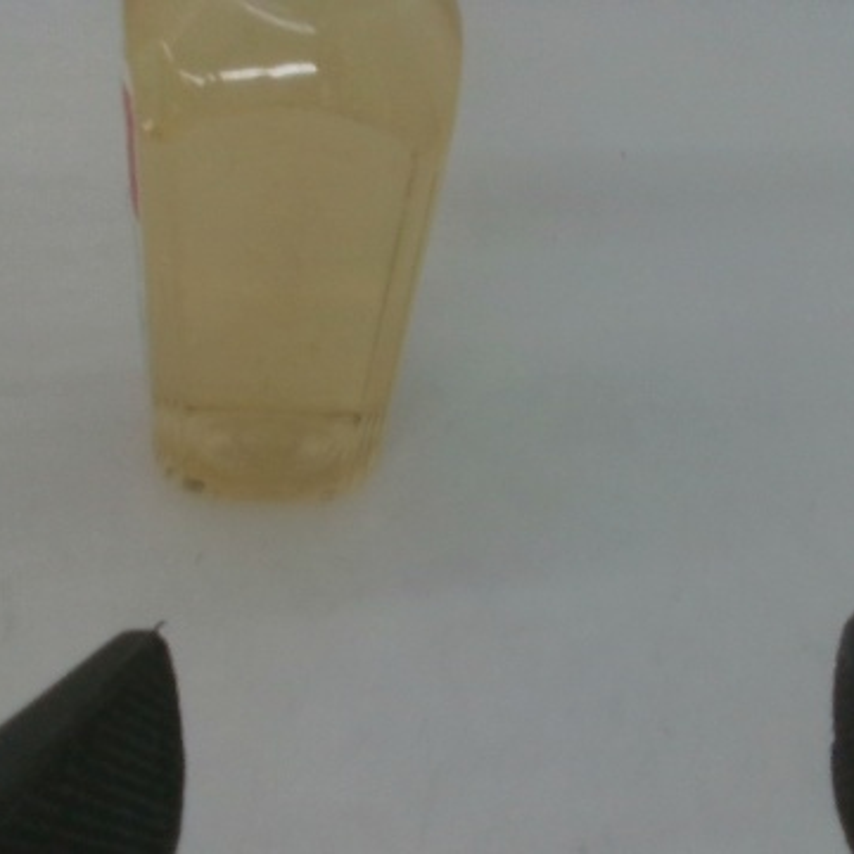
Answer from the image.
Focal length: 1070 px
Input: Determine how far the end effector tips are from the bottle at pixel column 290, row 262. (in m) A rough figure will do.
Output: 0.12 metres
